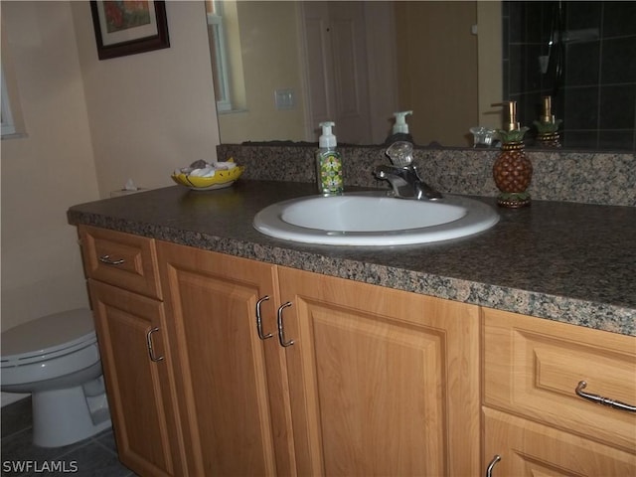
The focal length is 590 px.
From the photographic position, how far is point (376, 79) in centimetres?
154

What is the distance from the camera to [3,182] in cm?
238

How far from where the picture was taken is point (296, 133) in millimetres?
1822

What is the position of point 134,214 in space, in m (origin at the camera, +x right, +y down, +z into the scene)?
(-0.48, -0.06, 1.54)

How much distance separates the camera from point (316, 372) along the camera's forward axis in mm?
1131

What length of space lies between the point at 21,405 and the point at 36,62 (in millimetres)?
1433

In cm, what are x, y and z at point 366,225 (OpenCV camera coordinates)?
(12, -3, 146)

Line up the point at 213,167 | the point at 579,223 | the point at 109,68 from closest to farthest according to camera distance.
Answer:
the point at 579,223
the point at 213,167
the point at 109,68

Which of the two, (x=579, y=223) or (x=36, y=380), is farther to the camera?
(x=36, y=380)

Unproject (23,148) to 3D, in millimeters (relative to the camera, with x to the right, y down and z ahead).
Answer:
(-1210, -369, 2430)

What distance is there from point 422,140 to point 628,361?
89cm

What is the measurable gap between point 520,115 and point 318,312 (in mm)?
651

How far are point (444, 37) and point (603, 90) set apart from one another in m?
0.40

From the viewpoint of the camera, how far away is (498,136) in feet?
4.44

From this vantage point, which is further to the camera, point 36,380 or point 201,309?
point 36,380

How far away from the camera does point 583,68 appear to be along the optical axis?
47.0 inches

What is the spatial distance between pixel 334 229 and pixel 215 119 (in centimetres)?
82

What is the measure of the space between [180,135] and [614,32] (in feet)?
4.97

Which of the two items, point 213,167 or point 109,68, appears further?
point 109,68

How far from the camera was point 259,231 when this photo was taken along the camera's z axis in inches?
47.3

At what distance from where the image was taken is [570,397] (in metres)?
0.78

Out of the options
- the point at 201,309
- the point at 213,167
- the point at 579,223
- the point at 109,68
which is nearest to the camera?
the point at 579,223

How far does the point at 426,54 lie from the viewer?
4.68 ft
